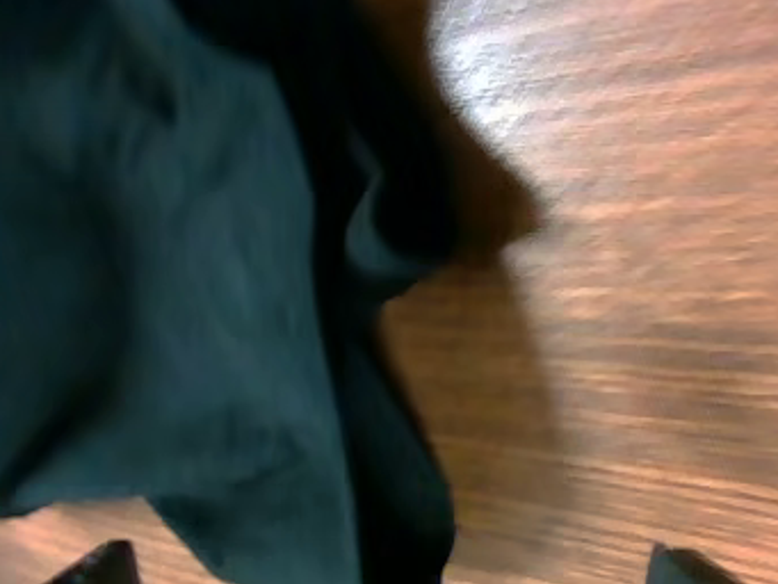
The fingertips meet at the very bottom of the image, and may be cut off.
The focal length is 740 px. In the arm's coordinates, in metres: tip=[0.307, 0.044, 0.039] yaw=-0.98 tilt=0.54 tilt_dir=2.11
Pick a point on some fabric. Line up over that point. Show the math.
Fabric: at (69, 197)
Spot straight below the gripper: (558, 403)
Error right in the picture ≈ -0.112 m
Error up in the picture ≈ 0.027 m
Picture right, in the arm's axes = (cos(yaw), sin(yaw)) = (cos(-0.98), sin(-0.98)) = (0.557, -0.830)
Picture up, in the arm's axes = (-sin(yaw), cos(yaw)) = (0.830, 0.557)
Move = error right * picture right + error up * picture up = -0.112 * (0.557, -0.830) + 0.027 * (0.830, 0.557) = (-0.040, 0.108) m
Target = tip + move = (0.307, 0.044) + (-0.040, 0.108) = (0.267, 0.152) m
Length of the move = sqrt((-0.040)^2 + 0.108^2) = 0.115 m
Lined up before the move (within 0.02 m)? 0.115 >= 0.02, so no
